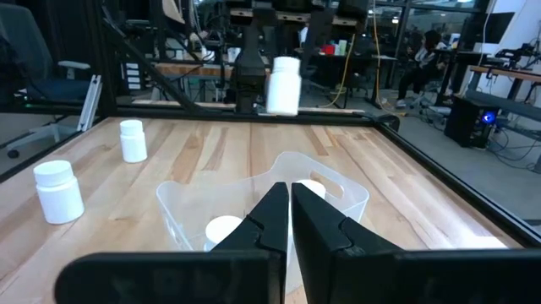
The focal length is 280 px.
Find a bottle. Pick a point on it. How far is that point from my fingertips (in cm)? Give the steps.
Where the fingertips would meet: at (296, 198), depth ≈ 10.9 cm
Bottle: at (132, 134), depth ≈ 48.4 cm
Forward = object depth - fingertip depth = 48.4 - 10.9 = 37.5 cm
Right of the fingertips ≈ -25.1 cm
Down from the fingertips ≈ -4.8 cm
Distance = sqrt(forward^2 + right^2 + down^2) = sqrt(37.5^2 + (-25.1)^2 + (-4.8)^2) = 45.4 cm
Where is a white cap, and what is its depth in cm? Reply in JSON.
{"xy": [53, 172], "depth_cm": 32.0}
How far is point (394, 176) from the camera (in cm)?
51.4
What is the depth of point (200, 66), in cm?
168.4
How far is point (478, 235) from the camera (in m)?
0.370
